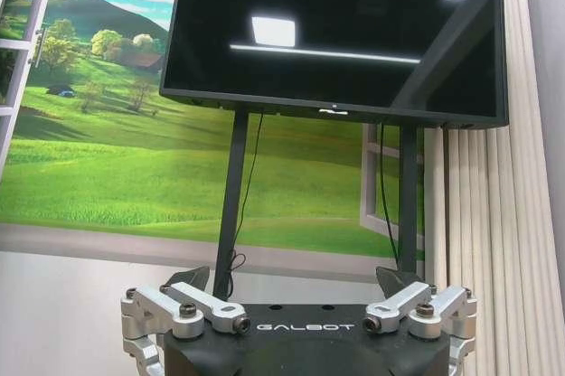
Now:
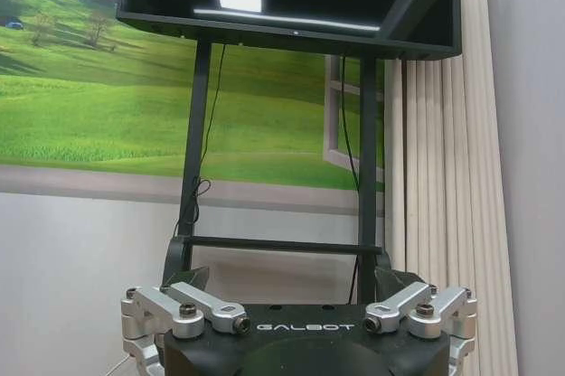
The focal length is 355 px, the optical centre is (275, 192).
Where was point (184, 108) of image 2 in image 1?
[221, 172]
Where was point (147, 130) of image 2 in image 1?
[184, 194]
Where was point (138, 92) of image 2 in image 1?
[176, 156]
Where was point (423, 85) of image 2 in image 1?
[466, 153]
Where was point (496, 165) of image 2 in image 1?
[549, 239]
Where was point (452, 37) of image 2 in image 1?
[495, 108]
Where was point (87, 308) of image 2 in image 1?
[119, 375]
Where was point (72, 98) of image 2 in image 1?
[115, 163]
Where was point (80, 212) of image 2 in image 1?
[116, 276]
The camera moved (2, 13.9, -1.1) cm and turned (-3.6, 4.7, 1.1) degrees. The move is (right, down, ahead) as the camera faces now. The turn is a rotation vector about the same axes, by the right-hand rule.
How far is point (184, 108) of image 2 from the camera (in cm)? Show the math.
Match in image 1: (221, 172)
Lens distortion: small
With the camera's turn undone = (221, 172) rotated by (3.6, -4.7, -1.1) degrees = (190, 150)
Disparity in y = 150 - 108 = 42 px
Pixels from centre = 150 - 192 = -42 px
Depth = (focal length * move down - pixels from centre * move ahead) / disparity = (355 * 13.9 - (-42) * (-1.1)) / 42 = (4934.5 - 46.2) / 42 = 4888.3 / 42 = 116.4 cm
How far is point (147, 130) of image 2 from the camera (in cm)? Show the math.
Match in image 1: (184, 194)
Lens distortion: small
With the camera's turn undone = (184, 194) rotated by (3.6, -4.7, -1.1) degrees = (152, 174)
Disparity in y = 174 - 130 = 44 px
Pixels from centre = 174 - 192 = -18 px
Depth = (focal length * move down - pixels from centre * move ahead) / disparity = (355 * 13.9 - (-18) * (-1.1)) / 44 = (4934.5 - 19.8) / 44 = 4914.7 / 44 = 111.7 cm
